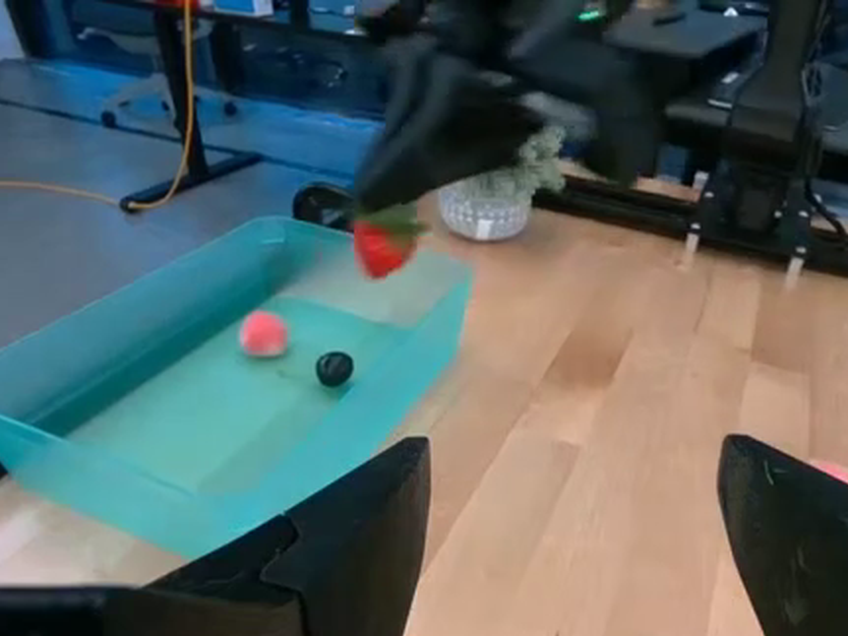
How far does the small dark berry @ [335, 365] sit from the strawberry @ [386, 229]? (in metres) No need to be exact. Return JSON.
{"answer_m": 0.15}
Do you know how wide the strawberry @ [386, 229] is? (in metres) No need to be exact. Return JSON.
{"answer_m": 0.03}
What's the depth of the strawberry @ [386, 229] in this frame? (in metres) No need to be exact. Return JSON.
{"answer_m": 0.30}
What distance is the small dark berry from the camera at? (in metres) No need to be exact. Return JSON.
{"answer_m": 0.43}
